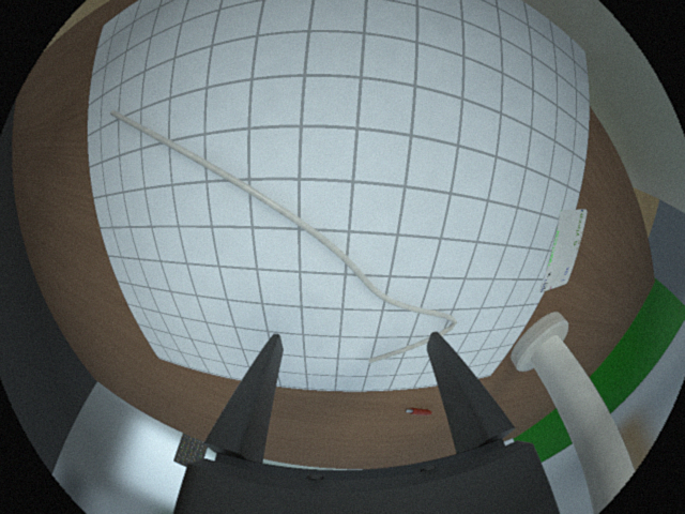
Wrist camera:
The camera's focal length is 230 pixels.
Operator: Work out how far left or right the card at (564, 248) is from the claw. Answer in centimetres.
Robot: 20.6 cm to the right, more or less.
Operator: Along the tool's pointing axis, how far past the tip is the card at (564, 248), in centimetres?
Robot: 4.2 cm ahead.
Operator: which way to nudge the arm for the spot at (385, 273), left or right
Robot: Should be right.
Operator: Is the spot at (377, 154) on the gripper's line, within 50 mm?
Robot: nope
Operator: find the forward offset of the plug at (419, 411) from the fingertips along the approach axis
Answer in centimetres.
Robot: About 4.6 cm along the axis.
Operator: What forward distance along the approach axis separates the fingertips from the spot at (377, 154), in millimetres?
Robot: 39 mm in the pointing direction.
